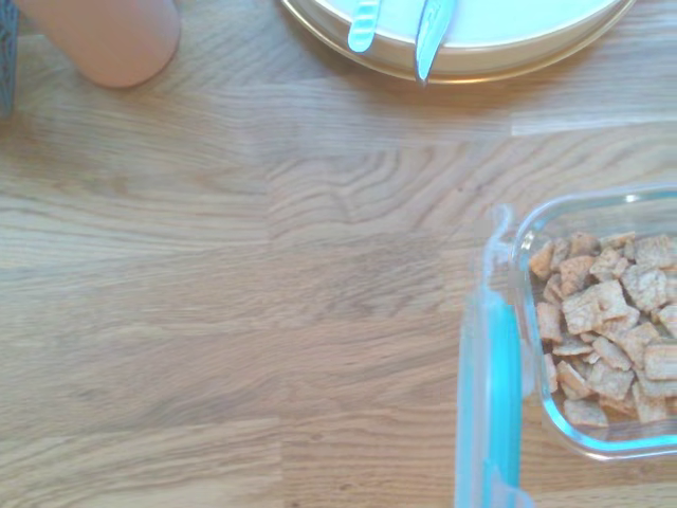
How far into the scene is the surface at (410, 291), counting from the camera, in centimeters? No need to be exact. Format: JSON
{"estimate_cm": 37}
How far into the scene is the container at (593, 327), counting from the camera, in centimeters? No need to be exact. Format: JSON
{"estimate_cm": 33}
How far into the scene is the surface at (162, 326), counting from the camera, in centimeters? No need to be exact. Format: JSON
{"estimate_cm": 37}
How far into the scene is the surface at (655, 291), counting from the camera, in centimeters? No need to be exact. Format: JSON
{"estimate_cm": 33}
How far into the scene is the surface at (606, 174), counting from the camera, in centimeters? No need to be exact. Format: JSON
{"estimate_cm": 38}
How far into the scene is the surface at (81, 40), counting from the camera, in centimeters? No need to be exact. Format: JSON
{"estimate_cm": 35}
